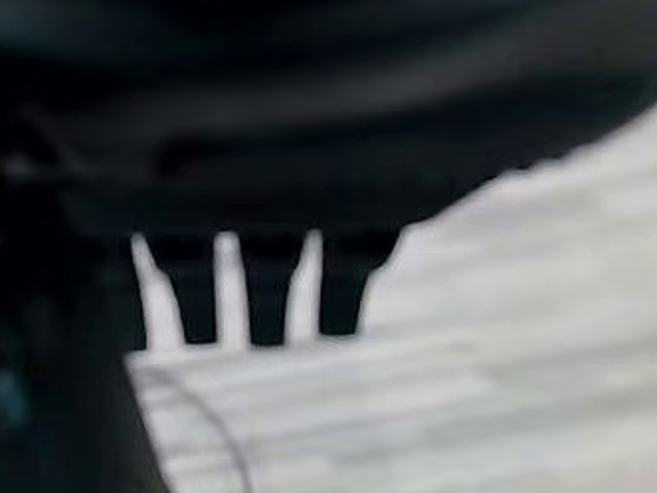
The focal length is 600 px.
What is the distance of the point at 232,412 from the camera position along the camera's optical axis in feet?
2.083

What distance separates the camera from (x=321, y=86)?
0.054m

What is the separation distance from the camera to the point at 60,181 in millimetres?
62

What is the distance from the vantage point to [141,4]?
4.8 cm

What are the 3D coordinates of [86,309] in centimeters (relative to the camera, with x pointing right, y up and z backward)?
(-3.1, -0.8, -7.4)

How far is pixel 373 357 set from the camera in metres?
0.669

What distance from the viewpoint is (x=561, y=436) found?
0.639 metres

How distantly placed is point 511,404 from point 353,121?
651 millimetres

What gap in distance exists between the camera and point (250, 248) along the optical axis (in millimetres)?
104

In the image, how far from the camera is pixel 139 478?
3.17 inches

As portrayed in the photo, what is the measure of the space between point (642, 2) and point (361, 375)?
2.048 ft

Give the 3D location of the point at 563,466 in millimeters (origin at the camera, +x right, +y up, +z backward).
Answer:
(244, -230, -624)

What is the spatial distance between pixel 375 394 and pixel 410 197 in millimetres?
606

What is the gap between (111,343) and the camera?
0.258 feet

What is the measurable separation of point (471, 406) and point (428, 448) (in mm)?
67

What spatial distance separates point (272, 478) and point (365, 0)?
2.018ft

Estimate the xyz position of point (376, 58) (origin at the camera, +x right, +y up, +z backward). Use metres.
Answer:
(0.004, 0.015, -0.054)
